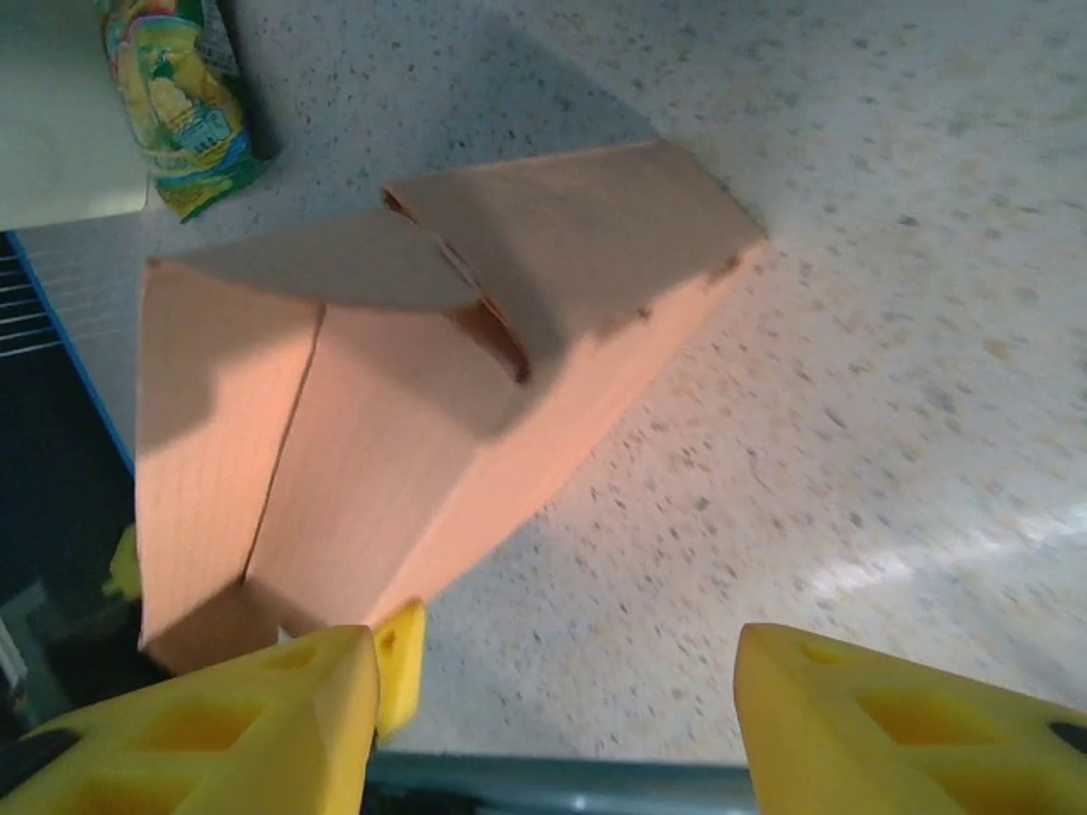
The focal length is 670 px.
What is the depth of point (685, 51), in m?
0.172
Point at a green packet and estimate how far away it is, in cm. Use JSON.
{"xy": [167, 46], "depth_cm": 27.5}
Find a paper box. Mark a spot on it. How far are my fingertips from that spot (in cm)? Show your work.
Where the fingertips would meet: pixel (555, 661), depth ≈ 9.3 cm
Paper box: pixel (376, 386), depth ≈ 12.7 cm
Forward = object depth − fingertip depth = 12.7 − 9.3 = 3.4 cm
Right of the fingertips ≈ -3.4 cm
Down from the fingertips ≈ -4.0 cm
Total distance = √(forward² + right² + down²) = √(3.4² + (-3.4)² + (-4.0)²) = 6.3 cm
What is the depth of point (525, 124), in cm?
21.3
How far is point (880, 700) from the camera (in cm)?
7.0
